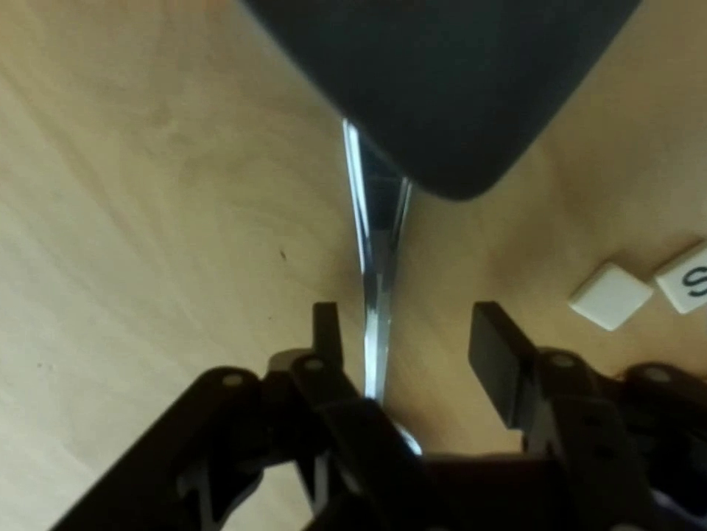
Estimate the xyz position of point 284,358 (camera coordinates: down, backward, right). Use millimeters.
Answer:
(27, -153, -20)

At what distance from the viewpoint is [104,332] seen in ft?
0.58

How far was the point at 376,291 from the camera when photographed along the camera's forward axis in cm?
17.0

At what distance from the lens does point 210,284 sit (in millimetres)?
169

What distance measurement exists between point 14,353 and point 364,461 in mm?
149

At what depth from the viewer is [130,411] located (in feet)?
0.63

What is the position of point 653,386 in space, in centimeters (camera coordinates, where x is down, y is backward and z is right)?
(2.5, -12.0, 6.3)

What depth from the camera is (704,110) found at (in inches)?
6.03

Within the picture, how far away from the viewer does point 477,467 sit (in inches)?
3.77

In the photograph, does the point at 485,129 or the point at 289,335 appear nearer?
the point at 485,129

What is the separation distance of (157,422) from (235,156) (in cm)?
7.8

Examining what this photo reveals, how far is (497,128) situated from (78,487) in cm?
20.9

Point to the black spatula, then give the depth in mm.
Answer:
(448, 89), 105 mm

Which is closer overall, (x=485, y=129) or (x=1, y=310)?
(x=485, y=129)

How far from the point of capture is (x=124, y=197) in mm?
153

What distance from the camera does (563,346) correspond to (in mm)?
189

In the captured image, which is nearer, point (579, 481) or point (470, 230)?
point (579, 481)

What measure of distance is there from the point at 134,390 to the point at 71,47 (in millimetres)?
115
